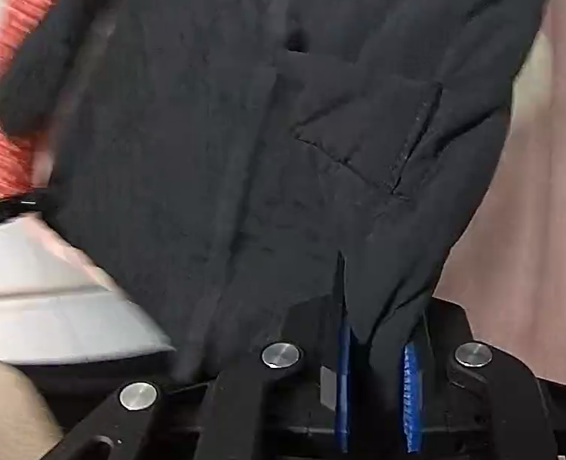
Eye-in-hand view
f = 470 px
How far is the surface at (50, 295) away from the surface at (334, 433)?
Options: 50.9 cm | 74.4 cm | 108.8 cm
108.8 cm
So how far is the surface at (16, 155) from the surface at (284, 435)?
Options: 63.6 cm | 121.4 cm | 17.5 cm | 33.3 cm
63.6 cm
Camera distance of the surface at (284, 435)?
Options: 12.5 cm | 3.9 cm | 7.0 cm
7.0 cm
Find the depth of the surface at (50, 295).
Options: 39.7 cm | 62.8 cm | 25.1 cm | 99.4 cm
99.4 cm
